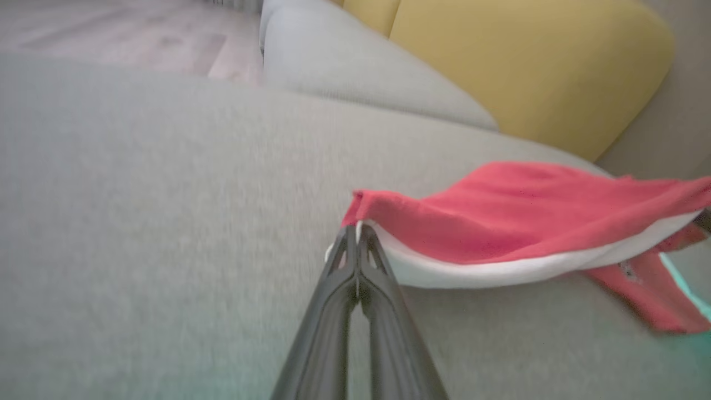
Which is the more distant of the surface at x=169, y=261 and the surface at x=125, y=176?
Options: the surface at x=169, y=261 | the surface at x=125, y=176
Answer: the surface at x=125, y=176
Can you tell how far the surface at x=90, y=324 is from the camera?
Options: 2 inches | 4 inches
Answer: 4 inches
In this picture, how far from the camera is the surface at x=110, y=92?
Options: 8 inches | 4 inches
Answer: 8 inches
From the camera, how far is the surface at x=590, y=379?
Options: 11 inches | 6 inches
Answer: 6 inches
